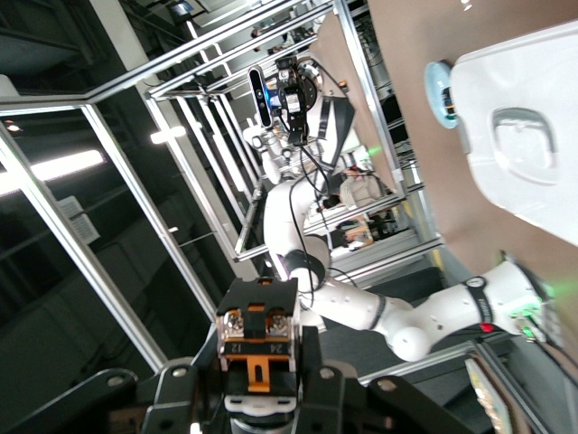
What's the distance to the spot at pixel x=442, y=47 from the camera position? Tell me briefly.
Maybe 33.6 inches.
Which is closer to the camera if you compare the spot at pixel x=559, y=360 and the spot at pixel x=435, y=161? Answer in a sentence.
The closer one is the spot at pixel x=559, y=360.
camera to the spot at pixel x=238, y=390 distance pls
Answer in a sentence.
It's about 5.1 inches away.
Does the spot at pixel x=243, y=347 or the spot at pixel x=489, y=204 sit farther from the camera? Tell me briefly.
Looks like the spot at pixel x=489, y=204.
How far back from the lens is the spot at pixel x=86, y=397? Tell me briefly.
Roughly 4.0 inches from the viewpoint.
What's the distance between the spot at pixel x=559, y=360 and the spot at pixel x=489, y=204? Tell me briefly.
Roughly 17.4 inches.
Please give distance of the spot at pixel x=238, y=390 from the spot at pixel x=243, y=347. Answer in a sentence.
I get 0.6 inches.
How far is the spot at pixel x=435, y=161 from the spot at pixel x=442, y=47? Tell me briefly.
Estimated: 18.7 inches.
